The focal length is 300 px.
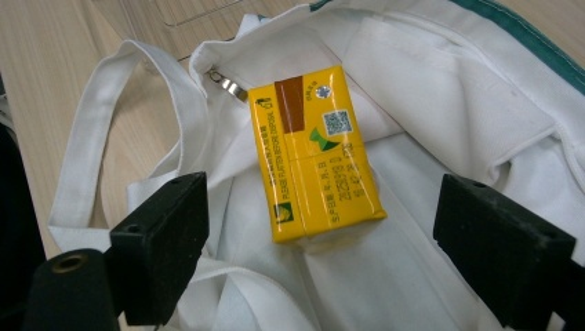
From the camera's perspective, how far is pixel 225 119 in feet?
0.721

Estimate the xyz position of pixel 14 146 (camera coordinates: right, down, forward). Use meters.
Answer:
(-0.319, -0.021, 0.342)

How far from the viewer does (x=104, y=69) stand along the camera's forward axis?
0.760 ft

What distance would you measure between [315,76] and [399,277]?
0.474ft

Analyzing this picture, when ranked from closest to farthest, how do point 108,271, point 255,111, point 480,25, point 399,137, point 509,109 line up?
point 108,271 < point 255,111 < point 509,109 < point 480,25 < point 399,137

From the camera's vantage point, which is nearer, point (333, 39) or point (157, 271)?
point (157, 271)

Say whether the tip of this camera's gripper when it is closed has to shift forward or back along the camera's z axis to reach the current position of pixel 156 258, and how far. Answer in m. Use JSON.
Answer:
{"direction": "back", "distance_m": 0.046}

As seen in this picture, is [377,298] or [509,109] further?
[377,298]

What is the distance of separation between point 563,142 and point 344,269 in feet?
0.477

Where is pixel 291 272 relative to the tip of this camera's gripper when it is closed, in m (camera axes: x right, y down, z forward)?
(-0.009, 0.060, 0.074)

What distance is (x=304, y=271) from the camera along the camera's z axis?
0.199 metres

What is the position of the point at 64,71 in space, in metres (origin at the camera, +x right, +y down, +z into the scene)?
(-0.204, -0.085, 0.266)

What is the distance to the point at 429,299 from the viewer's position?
188 millimetres

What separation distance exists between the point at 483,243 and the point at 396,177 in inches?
5.75

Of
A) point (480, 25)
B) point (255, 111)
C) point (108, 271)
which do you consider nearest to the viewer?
point (108, 271)

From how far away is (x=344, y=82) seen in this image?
0.120 m

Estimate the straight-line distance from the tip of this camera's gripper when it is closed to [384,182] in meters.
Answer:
0.121

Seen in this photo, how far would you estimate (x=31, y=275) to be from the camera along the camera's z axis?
0.919 ft

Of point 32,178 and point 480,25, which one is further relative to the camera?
point 32,178

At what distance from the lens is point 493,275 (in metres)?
0.073

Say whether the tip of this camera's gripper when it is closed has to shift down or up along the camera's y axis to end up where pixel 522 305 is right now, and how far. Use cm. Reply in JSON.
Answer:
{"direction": "down", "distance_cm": 2.4}

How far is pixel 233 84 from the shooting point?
222mm

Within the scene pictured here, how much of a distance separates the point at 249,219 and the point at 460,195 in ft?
0.468

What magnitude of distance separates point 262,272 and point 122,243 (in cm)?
12.8

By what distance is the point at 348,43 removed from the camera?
22.8 centimetres

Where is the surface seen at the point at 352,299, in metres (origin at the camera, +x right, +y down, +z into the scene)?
(0.039, 0.086, 0.191)

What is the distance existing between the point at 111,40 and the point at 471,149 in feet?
1.020
